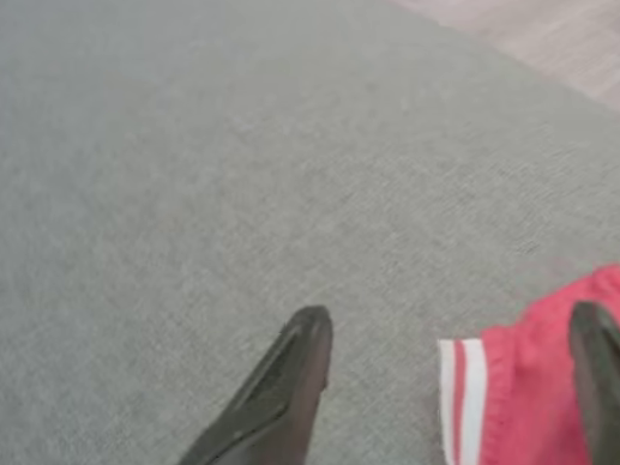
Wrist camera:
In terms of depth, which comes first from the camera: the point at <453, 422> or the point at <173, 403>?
point at <453, 422>
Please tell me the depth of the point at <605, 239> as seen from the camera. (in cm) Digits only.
20
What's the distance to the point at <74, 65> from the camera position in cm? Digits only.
32
